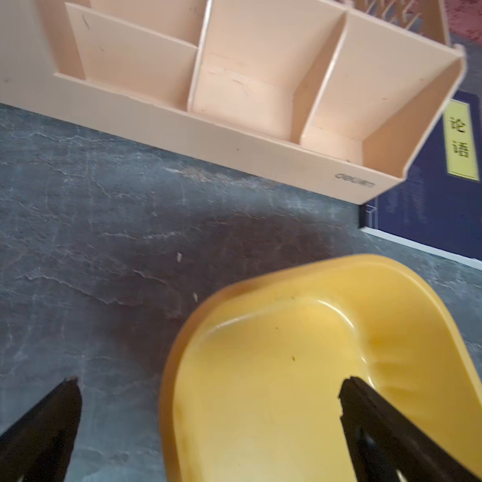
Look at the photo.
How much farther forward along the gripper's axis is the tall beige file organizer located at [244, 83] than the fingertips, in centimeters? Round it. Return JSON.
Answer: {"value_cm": 18}
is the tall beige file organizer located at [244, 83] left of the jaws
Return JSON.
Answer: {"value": false}
